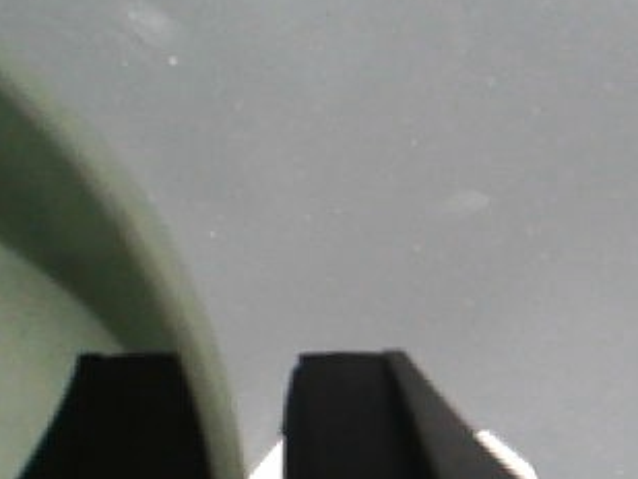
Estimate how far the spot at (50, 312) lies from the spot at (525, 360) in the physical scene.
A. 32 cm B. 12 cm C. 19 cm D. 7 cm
D.
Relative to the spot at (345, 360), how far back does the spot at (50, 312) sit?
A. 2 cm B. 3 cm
B.
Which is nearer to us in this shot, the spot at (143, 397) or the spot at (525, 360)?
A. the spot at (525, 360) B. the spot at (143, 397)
B.
